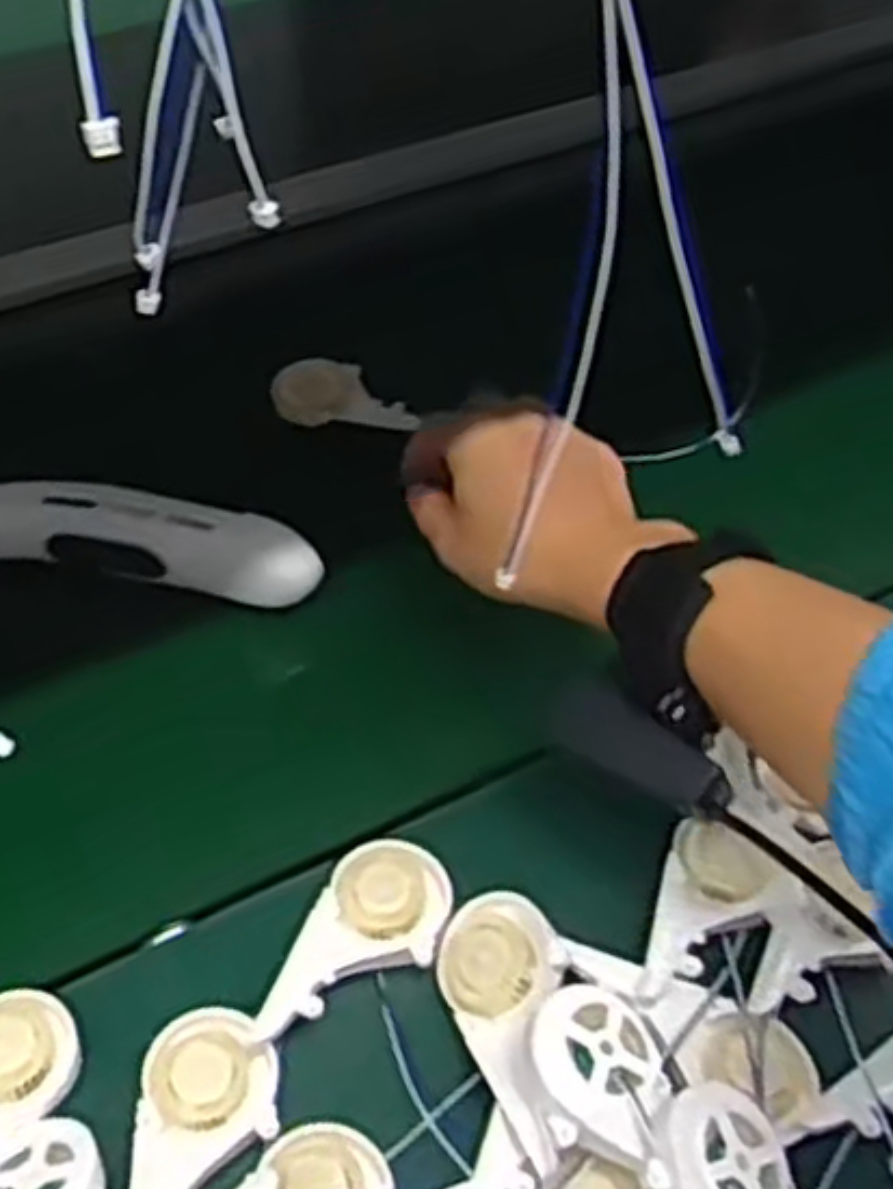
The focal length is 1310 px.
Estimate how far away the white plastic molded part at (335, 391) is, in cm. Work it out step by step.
Edges: (274, 409), (418, 417)
True size ≈ 7.8 cm
Size in the image = sqrt((418 - 274)^2 + (417 - 409)^2) = 144 px
Depth = focal length * true size / size in the image = 1310 * 7.8 / 144 = 71.0 cm
